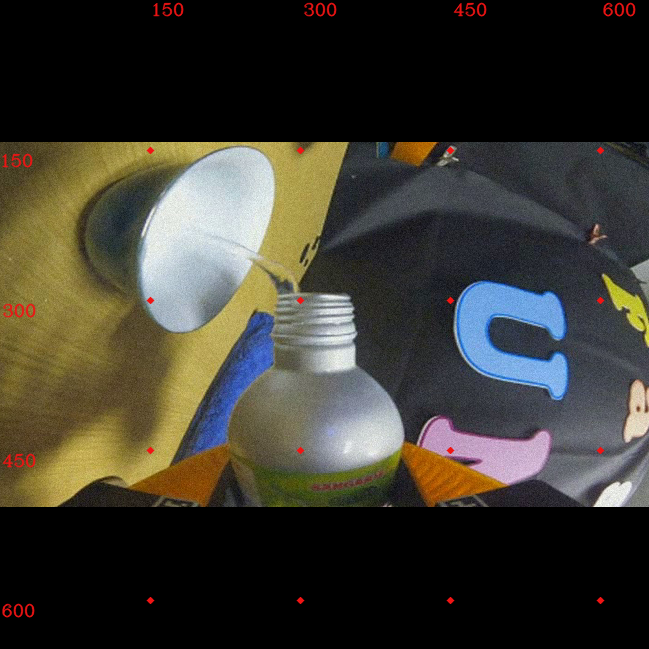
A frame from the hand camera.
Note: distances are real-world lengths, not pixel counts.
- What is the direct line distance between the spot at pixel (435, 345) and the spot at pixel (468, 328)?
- I get 8.0 cm.
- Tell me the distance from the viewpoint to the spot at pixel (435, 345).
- I'd say 54.9 cm.
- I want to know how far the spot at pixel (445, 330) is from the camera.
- 55.1 cm, roughly.
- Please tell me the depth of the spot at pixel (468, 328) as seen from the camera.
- I'd say 53.5 cm.
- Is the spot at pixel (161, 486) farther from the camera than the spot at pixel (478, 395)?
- no
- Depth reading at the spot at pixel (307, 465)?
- Somewhere near 7.7 cm.
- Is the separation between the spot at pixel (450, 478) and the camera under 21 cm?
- yes
